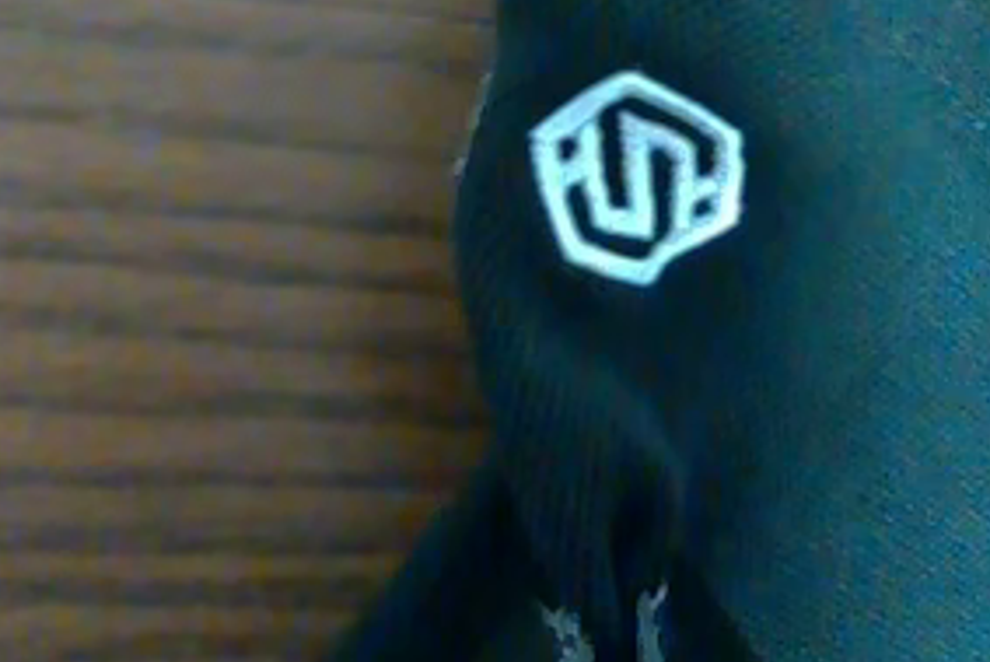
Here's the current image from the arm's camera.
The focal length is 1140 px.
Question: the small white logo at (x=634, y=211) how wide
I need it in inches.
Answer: 0.8 inches or so.

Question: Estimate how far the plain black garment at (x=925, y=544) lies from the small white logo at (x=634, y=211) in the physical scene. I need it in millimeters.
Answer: 45 millimeters or so.

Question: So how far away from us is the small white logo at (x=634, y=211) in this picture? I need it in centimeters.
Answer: 10.6 centimeters from the camera.

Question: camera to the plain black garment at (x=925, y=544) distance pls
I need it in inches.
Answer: Its depth is about 4.5 inches.

